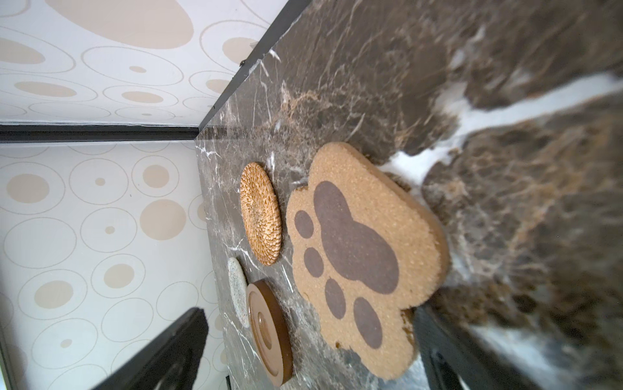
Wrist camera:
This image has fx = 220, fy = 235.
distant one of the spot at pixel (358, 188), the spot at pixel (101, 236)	The spot at pixel (101, 236).
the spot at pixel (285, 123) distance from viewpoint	17.2 cm.
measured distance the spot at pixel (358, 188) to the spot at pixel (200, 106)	44.3 cm.
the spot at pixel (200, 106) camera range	43.9 cm.
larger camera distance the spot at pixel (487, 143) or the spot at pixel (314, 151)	The spot at pixel (314, 151).
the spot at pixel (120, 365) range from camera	55.8 cm.
